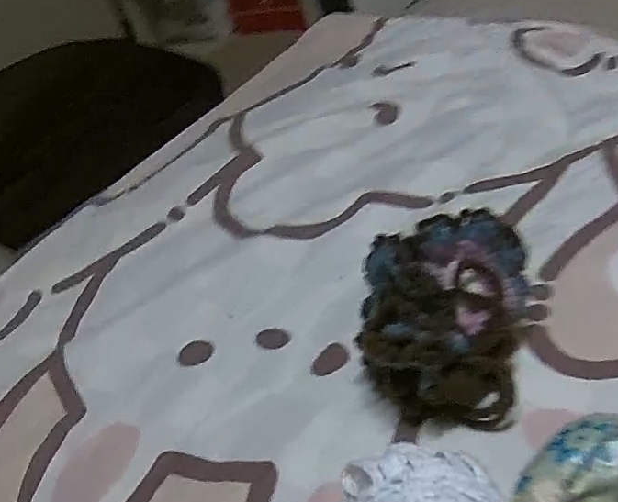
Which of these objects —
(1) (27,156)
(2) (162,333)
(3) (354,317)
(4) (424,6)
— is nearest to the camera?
(3) (354,317)

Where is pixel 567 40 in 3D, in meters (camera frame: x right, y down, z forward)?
(0.210, -0.189, 0.540)

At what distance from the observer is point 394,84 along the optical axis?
554 mm

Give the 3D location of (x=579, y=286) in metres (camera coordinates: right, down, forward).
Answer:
(0.135, 0.015, 0.323)

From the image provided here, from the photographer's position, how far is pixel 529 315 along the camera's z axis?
0.319m

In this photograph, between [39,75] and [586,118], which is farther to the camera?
[39,75]

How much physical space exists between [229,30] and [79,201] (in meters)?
0.778

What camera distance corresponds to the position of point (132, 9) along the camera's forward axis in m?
1.874

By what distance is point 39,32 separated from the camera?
5.411ft

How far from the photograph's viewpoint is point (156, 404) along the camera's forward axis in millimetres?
346

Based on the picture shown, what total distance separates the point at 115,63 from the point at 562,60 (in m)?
0.902

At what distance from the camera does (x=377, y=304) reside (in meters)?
0.302

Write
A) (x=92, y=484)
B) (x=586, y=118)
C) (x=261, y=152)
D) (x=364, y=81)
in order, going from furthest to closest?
(x=364, y=81) → (x=261, y=152) → (x=586, y=118) → (x=92, y=484)

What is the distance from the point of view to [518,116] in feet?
1.552

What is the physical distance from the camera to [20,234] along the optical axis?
1093 mm

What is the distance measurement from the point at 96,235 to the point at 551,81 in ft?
1.187

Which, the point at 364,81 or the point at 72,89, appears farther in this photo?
the point at 72,89

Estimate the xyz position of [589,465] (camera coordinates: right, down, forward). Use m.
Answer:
(0.100, 0.076, 0.221)

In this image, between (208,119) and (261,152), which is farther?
(208,119)

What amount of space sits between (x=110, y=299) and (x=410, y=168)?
0.214 m

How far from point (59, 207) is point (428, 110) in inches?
31.39

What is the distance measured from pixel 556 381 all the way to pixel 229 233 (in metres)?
0.242

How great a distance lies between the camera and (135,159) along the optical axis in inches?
46.47
